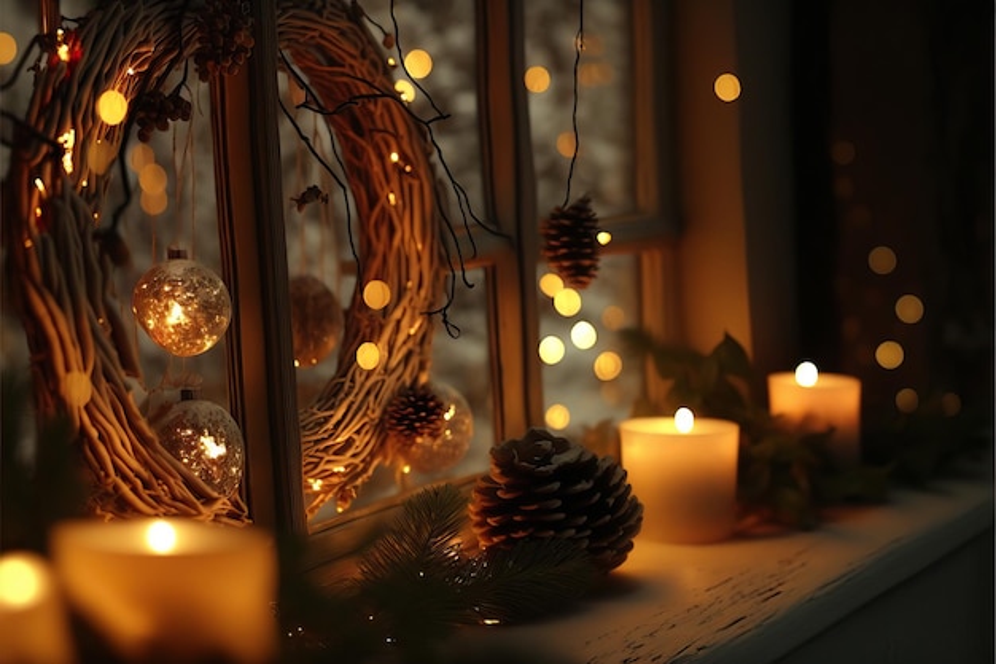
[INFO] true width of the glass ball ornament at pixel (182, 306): 6 centimetres
